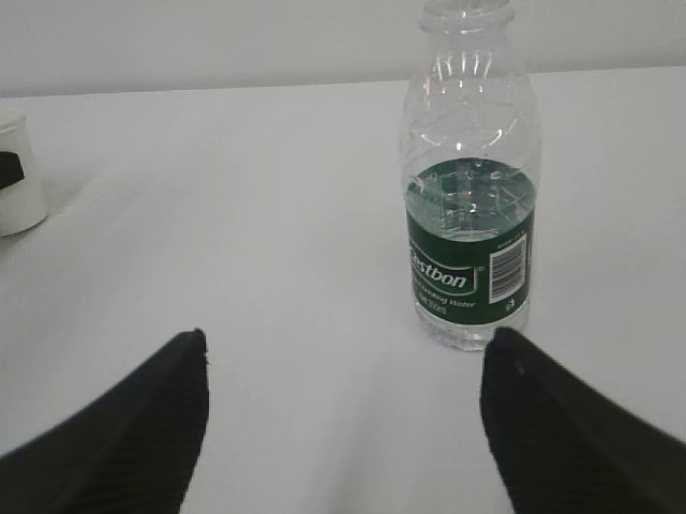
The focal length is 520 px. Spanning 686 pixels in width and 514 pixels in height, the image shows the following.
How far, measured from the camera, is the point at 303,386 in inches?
10.65

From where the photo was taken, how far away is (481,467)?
0.736ft

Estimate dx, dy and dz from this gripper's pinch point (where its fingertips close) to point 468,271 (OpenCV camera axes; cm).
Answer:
(5.6, -1.0, 11.3)

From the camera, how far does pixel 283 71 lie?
0.573 m

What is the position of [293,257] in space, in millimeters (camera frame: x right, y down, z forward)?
(-35, 13, 351)

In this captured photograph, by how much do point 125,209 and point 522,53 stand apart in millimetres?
387

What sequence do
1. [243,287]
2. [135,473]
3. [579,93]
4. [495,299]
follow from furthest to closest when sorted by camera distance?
[579,93] > [243,287] > [495,299] > [135,473]

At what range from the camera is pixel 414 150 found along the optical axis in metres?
0.221

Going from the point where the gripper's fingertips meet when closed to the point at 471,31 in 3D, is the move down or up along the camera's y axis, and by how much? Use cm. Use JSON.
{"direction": "up", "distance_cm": 9.8}

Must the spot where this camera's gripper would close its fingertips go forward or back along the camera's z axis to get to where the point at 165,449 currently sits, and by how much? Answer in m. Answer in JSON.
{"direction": "back", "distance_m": 0.025}

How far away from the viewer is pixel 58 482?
0.216 ft

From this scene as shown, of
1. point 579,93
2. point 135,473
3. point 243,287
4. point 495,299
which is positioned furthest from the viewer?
point 579,93

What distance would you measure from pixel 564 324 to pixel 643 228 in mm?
94

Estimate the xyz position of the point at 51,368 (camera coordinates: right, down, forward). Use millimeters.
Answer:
(-170, 76, 308)

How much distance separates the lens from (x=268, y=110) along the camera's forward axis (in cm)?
53.3

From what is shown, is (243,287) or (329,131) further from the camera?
(329,131)

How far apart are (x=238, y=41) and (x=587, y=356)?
464 mm

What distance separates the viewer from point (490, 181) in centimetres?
21.3

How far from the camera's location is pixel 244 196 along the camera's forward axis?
418mm

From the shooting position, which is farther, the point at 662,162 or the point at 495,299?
the point at 662,162

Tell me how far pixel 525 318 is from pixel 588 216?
0.337 feet

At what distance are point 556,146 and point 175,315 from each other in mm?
300

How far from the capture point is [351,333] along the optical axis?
293mm

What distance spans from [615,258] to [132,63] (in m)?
0.541

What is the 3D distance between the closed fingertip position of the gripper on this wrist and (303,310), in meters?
0.193

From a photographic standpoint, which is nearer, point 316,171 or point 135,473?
point 135,473

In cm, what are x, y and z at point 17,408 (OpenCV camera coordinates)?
(-17.8, 9.3, 28.8)
